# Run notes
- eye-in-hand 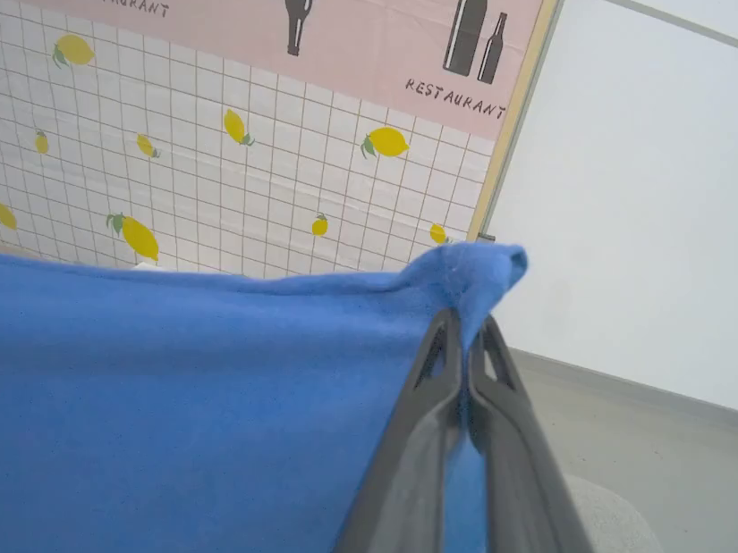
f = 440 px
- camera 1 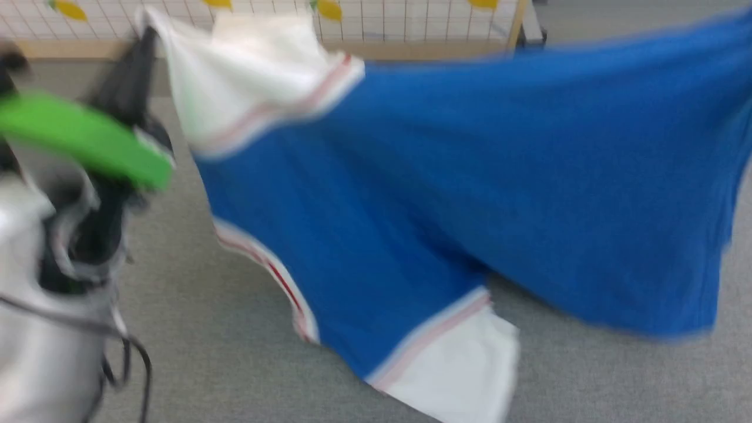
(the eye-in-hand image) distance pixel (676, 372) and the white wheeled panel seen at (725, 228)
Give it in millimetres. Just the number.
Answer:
418
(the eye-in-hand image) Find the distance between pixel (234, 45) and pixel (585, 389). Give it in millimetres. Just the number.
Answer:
1168
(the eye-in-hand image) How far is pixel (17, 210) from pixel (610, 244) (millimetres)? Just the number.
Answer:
1359
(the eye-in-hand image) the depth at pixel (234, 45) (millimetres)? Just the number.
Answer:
806
